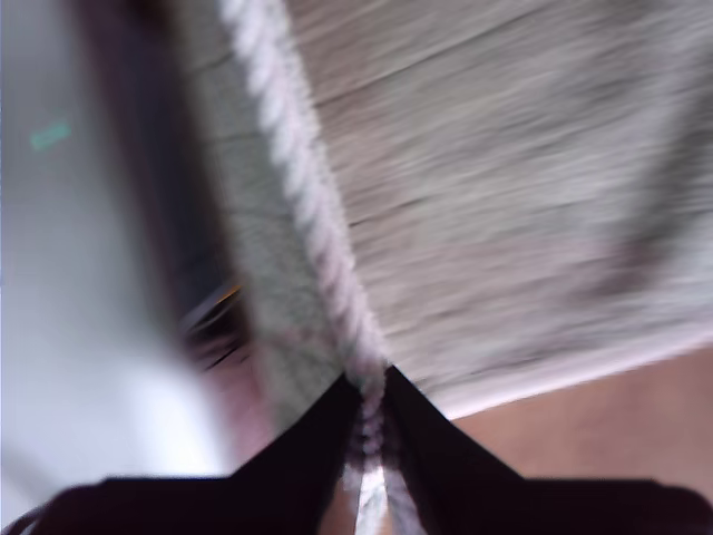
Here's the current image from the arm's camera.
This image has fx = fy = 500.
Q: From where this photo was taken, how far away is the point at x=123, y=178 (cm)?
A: Somewhere near 18.5 cm.
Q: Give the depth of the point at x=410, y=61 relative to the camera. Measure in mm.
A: It's about 167 mm away.
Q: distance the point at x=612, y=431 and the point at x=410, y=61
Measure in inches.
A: Straight line: 6.0 in.
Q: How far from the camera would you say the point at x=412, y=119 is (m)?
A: I'd estimate 0.171 m.
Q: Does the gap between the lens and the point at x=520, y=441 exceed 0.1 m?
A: yes
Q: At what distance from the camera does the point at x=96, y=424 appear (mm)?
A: The camera is 202 mm from the point at x=96, y=424.
